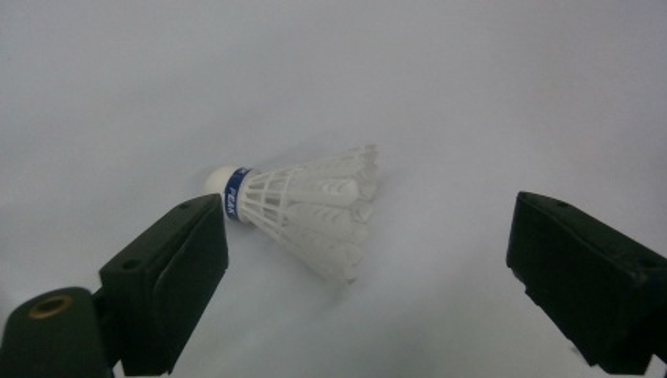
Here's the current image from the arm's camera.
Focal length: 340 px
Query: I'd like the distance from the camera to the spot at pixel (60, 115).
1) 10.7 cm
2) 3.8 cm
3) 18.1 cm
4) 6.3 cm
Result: 3
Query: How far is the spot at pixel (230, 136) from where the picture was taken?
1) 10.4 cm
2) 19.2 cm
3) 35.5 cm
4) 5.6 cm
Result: 2
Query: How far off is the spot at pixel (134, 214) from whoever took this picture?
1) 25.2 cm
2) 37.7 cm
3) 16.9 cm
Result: 3
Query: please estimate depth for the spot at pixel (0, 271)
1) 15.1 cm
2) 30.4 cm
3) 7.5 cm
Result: 1
